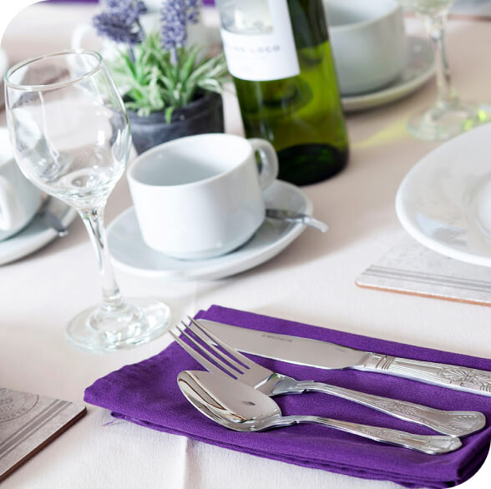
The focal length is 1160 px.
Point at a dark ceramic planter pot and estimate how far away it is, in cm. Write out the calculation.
Location: (179, 123)
Opposite edges: (132, 135), (222, 109)
Apparent span = √((222 - 132)² + (135 - 109)²) = 94 px
Actual span ≈ 7.4 cm
Distance from the camera = focal length × actual span / apparent span = 1160 × 7.4 / 94 = 91.3 cm
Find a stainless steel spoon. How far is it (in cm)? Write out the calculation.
Location: (267, 413)
Opposite edges: (179, 388), (460, 446)
Apparent span = √((460 - 179)² + (446 - 388)²) = 287 px
Actual span ≈ 16.1 cm
Distance from the camera = focal length × actual span / apparent span = 1160 × 16.1 / 287 = 65.1 cm
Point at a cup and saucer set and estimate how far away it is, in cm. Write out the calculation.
Location: (203, 210)
Opposite edges: (108, 235), (296, 187)
Apparent span = √((296 - 108)² + (235 - 187)²) = 194 px
Actual span ≈ 13.7 cm
Distance from the camera = focal length × actual span / apparent span = 1160 × 13.7 / 194 = 81.9 cm
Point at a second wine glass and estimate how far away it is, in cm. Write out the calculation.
Location: (80, 173)
Opposite edges: (50, 56), (125, 346)
Apparent span = √((125 - 50)² + (346 - 56)²) = 300 px
Actual span ≈ 18.8 cm
Distance from the camera = focal length × actual span / apparent span = 1160 × 18.8 / 300 = 72.7 cm
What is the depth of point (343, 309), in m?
0.753
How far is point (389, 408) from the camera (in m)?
0.635
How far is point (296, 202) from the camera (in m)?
0.872
